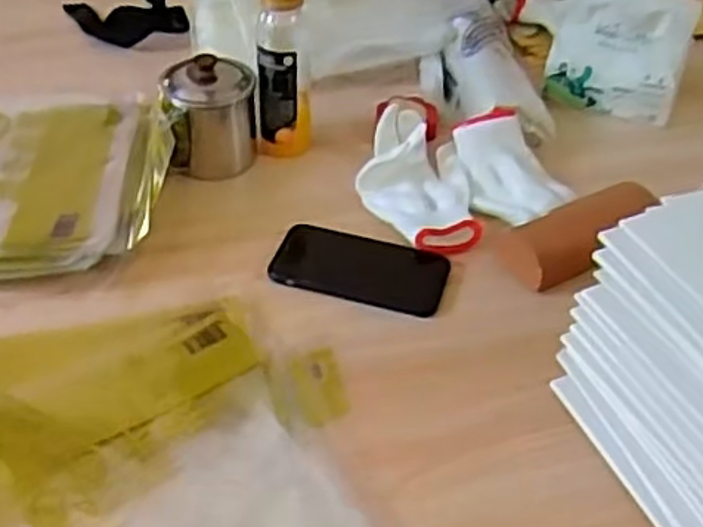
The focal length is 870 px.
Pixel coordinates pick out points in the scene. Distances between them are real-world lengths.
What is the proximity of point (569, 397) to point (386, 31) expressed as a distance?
474mm

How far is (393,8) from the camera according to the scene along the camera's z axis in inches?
36.83

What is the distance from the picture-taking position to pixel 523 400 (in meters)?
0.66

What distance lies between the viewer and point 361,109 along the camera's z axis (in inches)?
36.85

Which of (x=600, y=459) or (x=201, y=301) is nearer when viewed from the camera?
(x=600, y=459)

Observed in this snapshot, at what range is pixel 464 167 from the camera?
2.752ft

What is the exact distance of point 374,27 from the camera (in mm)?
936

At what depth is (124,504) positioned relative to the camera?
57.4 centimetres

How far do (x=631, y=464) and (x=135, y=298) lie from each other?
0.40 m

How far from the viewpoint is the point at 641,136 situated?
92.4 centimetres

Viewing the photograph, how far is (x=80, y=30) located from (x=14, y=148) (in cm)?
29.6

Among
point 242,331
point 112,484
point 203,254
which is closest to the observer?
point 112,484

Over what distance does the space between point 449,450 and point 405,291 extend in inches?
6.30

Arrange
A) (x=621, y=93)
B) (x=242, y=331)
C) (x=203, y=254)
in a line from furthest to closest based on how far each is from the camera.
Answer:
(x=621, y=93)
(x=203, y=254)
(x=242, y=331)

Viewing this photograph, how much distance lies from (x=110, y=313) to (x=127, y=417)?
10.9 centimetres

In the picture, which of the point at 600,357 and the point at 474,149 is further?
the point at 474,149

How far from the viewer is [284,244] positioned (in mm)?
764

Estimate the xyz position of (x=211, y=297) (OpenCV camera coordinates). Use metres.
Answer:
(-0.116, 0.028, 0.722)

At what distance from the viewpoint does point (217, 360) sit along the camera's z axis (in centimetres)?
66.8

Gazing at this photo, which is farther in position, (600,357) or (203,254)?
(203,254)

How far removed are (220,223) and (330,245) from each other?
10.8cm

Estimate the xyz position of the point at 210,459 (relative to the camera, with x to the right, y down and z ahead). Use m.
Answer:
(-0.098, 0.137, 0.605)

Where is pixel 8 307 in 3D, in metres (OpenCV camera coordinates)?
(-0.275, 0.035, 0.697)
